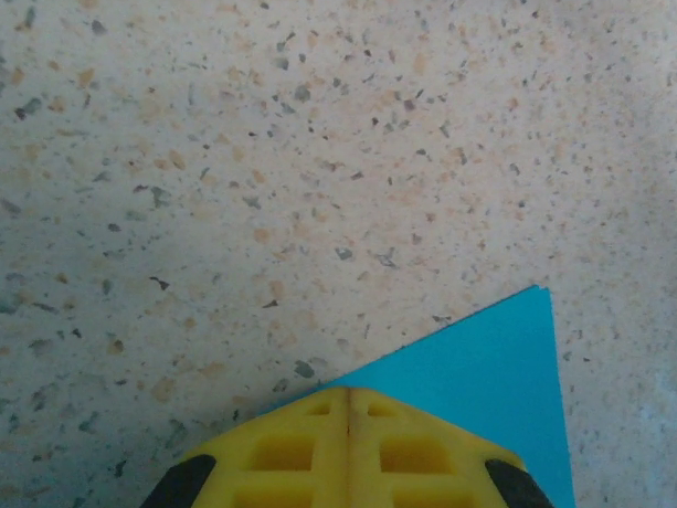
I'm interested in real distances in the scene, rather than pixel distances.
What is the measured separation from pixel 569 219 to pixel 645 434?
0.101 metres

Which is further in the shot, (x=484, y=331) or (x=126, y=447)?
(x=484, y=331)

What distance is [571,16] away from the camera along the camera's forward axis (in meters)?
0.140

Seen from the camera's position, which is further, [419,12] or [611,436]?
[611,436]

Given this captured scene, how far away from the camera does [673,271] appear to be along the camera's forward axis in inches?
7.13

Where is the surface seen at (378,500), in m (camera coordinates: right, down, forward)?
(0.005, 0.032, 0.055)

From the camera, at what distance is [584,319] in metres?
0.146

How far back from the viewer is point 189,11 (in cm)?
7.9

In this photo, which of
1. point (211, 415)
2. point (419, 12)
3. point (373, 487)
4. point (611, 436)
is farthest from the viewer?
point (611, 436)

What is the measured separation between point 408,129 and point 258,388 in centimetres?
6.9

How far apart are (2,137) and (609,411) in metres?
0.191

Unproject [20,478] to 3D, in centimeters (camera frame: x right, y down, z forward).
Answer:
(-4.9, 3.5, 6.6)

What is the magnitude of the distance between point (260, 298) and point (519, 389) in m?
0.085

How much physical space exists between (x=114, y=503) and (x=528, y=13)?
0.160 meters

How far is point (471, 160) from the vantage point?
117 mm

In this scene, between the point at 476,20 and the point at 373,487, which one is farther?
the point at 476,20

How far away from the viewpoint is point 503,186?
124 mm

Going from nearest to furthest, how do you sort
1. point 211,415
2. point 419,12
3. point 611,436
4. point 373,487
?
point 373,487 → point 211,415 → point 419,12 → point 611,436

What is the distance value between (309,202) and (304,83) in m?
0.025

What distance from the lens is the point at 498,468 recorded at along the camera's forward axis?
61mm

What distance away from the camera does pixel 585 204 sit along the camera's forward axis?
0.479 feet

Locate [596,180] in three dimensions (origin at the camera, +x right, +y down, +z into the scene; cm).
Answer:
(9.1, -2.6, 14.9)

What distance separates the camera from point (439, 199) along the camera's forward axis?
0.111 metres
